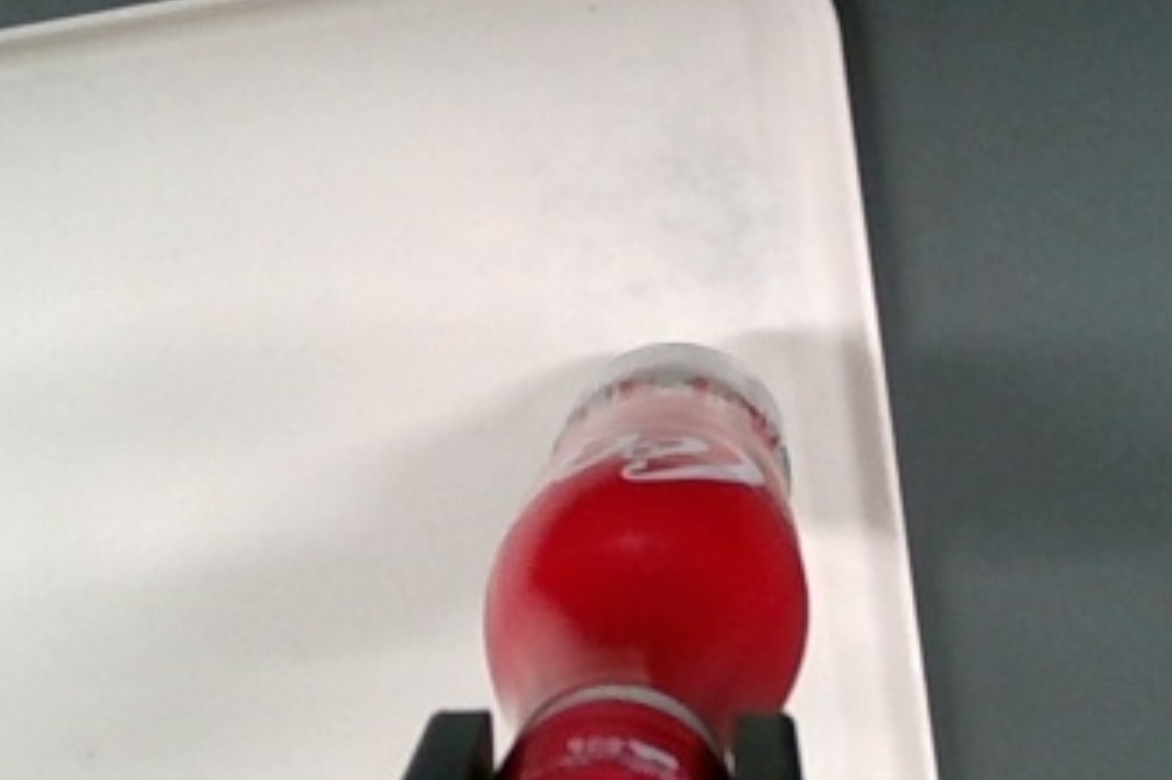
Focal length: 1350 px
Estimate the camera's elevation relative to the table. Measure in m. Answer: It's 0.345 metres up.
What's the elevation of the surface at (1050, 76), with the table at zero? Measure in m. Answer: It's 0.000 metres up.
